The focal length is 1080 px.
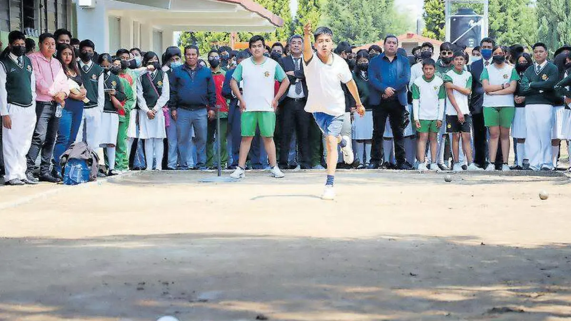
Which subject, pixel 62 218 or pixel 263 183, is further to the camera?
pixel 263 183

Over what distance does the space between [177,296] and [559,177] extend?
11.2 metres

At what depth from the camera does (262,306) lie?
6543 millimetres

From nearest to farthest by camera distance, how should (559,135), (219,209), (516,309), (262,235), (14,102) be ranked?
1. (516,309)
2. (262,235)
3. (219,209)
4. (14,102)
5. (559,135)

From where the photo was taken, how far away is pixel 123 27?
1119 inches

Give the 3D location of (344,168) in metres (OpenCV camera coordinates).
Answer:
(1.04, 0.14, 19.23)

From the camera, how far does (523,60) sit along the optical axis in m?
18.8

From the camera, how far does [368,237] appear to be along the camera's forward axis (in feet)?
31.7

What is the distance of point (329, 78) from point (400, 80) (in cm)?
523

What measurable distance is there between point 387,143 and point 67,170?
21.3ft

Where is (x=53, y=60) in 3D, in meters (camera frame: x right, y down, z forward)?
(-3.36, -1.45, 15.65)

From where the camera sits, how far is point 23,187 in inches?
587

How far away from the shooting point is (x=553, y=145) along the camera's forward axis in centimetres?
1848

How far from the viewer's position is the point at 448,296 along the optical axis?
22.6ft

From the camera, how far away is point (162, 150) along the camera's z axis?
19172mm

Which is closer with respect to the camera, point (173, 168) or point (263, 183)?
point (263, 183)

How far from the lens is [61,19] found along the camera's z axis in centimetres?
2380

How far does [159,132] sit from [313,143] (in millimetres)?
2755

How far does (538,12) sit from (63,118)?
41.9m

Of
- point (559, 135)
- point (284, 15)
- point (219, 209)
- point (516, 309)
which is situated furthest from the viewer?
point (284, 15)

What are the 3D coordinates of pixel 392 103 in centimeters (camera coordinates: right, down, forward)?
(185, -98, 1880)

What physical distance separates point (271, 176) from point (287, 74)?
7.38 ft

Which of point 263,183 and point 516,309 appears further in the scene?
point 263,183
